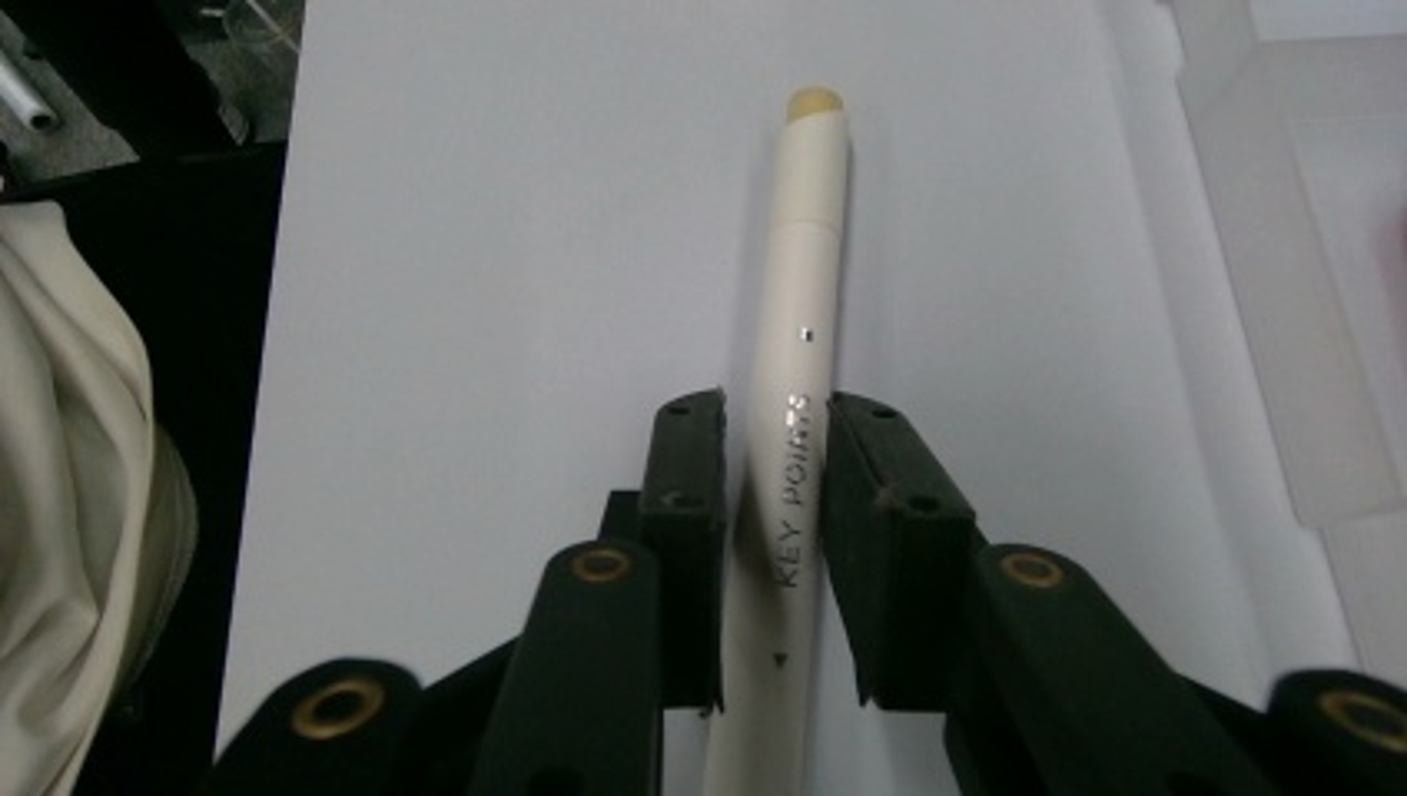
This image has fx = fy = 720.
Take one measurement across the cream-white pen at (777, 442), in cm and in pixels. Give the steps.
Physical size: about 1.0 cm
Edge pixels: (744, 439), (823, 447)
Apparent size = sqrt((823 - 744)^2 + (447 - 439)^2) = 79 px
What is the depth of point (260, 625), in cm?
11.4
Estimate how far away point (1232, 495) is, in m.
0.112
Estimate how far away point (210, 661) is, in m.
0.216
